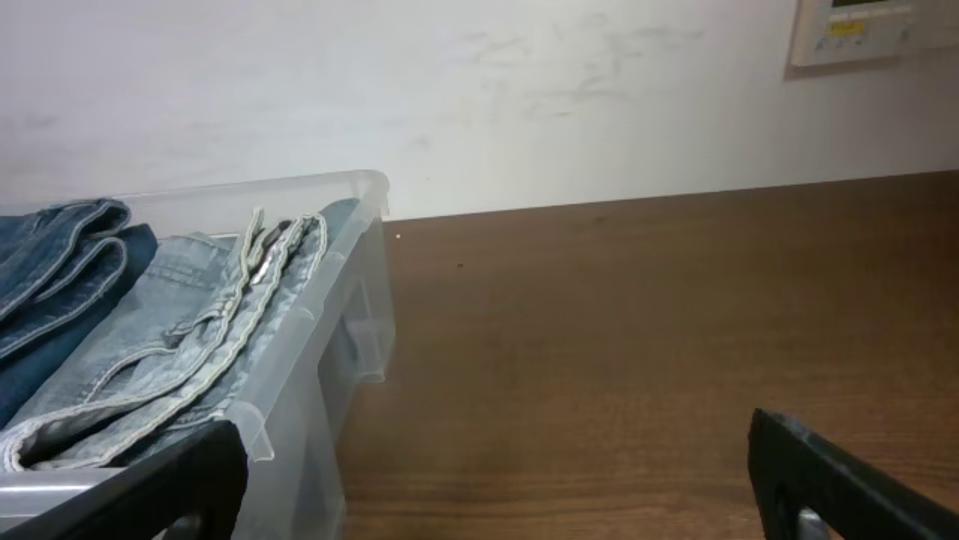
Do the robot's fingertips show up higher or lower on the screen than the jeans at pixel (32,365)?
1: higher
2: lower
2

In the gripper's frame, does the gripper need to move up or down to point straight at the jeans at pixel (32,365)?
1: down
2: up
1

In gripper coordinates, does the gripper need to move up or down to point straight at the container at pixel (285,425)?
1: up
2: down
2

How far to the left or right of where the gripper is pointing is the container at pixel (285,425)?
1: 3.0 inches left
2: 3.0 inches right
1

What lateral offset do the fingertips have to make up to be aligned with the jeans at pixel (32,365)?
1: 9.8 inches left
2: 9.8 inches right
1

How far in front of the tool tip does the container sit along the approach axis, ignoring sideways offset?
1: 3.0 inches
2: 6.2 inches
1

